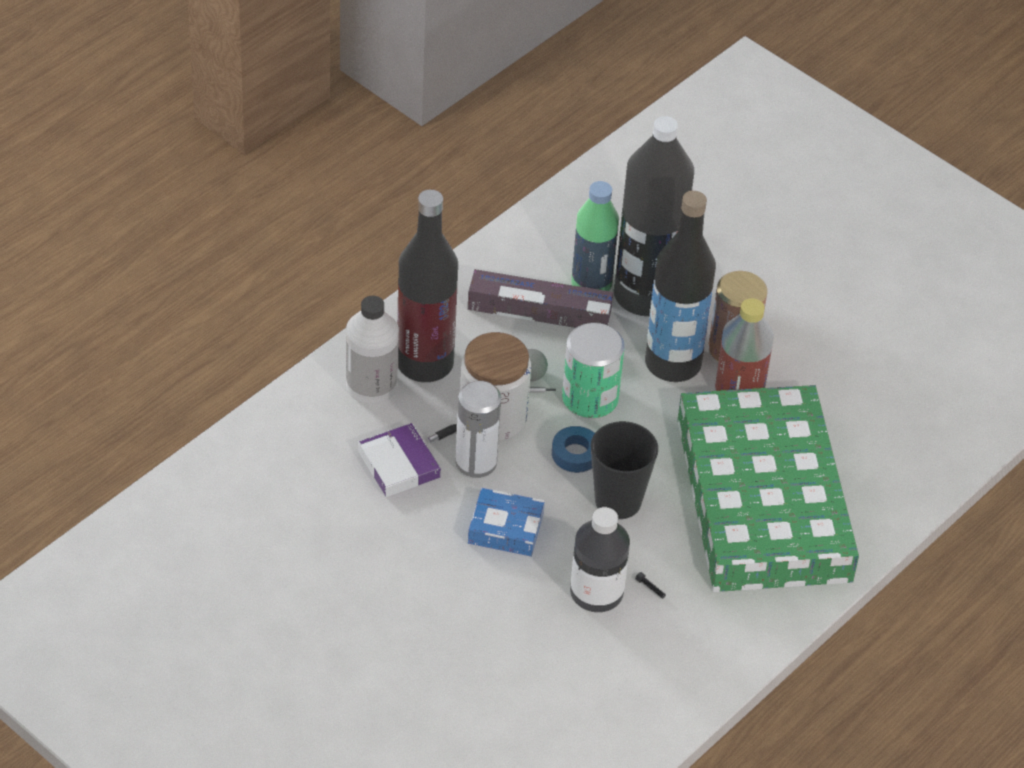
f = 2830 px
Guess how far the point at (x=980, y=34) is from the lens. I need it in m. 5.41
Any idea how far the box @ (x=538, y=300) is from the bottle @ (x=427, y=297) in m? 0.23
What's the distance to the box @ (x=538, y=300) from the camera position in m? 3.75
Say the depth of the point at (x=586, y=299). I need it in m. 3.75
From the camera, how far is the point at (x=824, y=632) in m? 3.46
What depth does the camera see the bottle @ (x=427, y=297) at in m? 3.57
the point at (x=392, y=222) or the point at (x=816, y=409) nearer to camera point at (x=816, y=409)
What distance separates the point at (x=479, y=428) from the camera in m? 3.51
